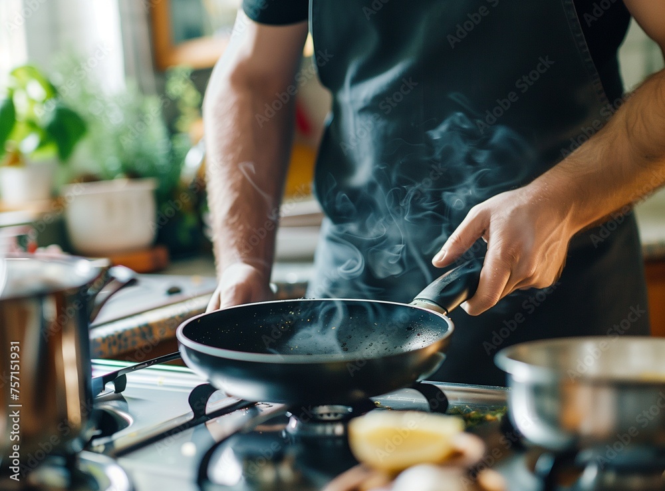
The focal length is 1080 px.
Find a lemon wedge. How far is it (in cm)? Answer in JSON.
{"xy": [403, 439], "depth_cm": 80.8}
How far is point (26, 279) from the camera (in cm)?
84.0
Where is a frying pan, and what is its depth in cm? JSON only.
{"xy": [327, 343], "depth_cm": 106.7}
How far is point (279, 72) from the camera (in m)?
1.465
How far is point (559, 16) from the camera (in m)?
1.237
